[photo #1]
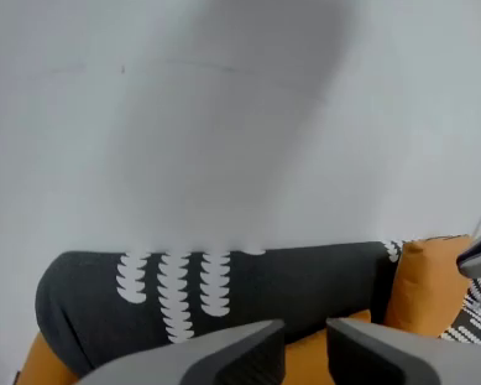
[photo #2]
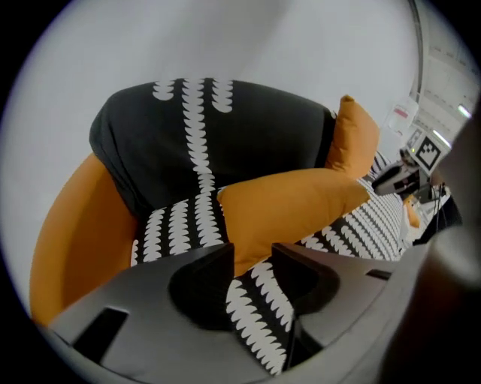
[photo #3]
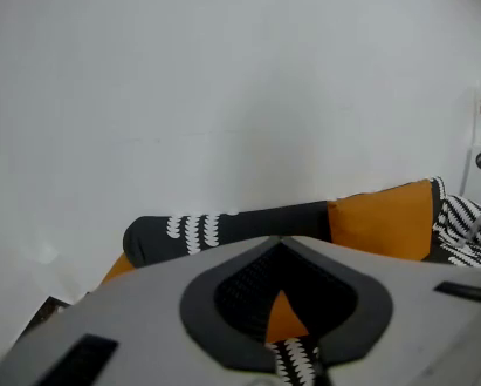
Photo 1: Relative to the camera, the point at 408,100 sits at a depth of 31.3 centimeters.
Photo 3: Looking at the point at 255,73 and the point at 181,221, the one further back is the point at 181,221.
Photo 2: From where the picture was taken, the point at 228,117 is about 23.4 centimeters away.
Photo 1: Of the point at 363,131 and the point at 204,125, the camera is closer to the point at 204,125.
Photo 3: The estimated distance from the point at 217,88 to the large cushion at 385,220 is 69.2 centimeters.
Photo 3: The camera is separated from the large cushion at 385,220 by 47.6 centimeters.
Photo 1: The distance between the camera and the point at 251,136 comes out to 29.5 centimeters.
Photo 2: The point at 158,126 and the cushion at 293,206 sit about 29.4 centimeters from each other.
